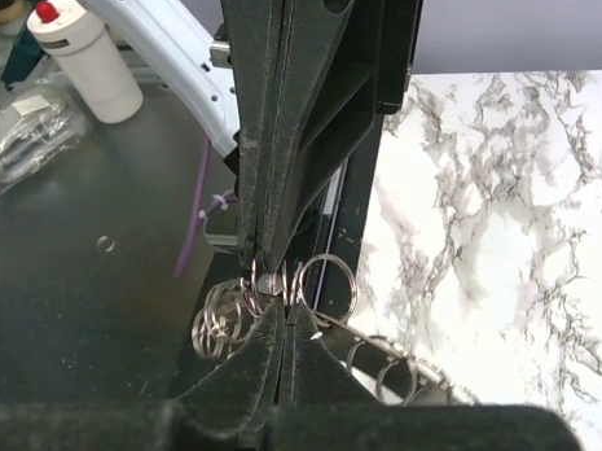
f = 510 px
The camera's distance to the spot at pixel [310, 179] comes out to seventeen centimetres.
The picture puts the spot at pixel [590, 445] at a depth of thirty-nine centimetres.
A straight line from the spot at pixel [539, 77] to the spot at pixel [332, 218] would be thirty-two centimetres long.
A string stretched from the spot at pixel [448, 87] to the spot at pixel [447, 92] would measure one centimetre.
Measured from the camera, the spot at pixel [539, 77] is sixty-four centimetres away.
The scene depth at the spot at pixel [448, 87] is sixty-six centimetres.
